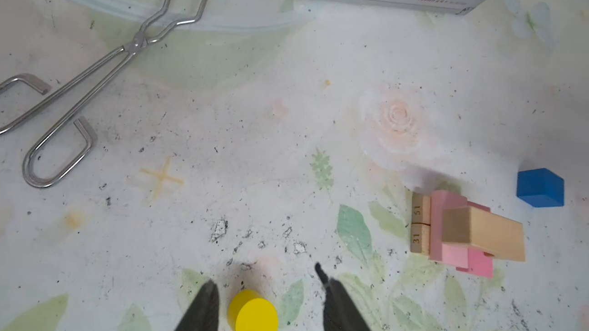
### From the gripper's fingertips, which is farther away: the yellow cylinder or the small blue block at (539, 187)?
small blue block

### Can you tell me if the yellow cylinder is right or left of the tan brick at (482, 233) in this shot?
left

